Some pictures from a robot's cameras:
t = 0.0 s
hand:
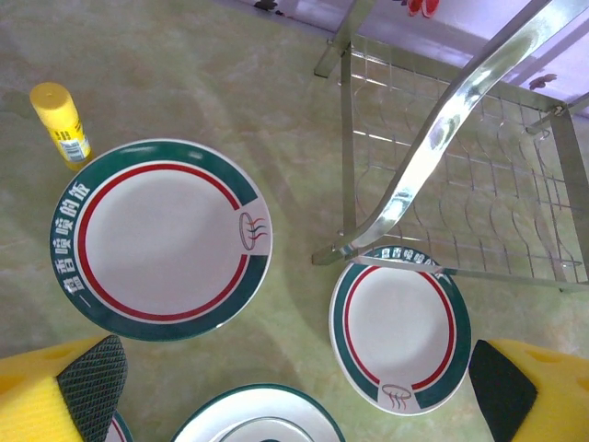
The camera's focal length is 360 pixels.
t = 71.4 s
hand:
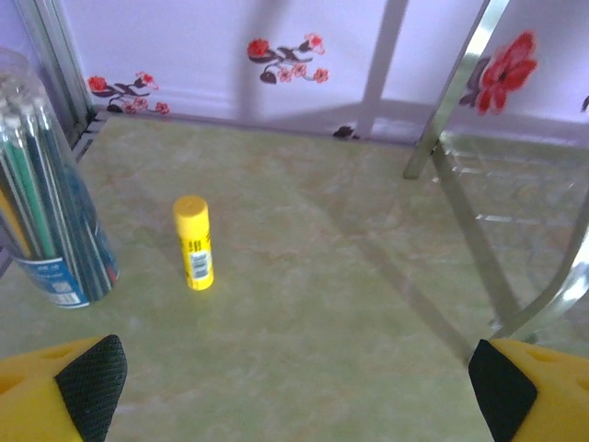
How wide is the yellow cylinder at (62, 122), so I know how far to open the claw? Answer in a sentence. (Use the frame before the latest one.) It measures about 0.028 m.
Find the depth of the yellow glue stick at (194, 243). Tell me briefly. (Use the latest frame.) Somewhere near 0.295 m.
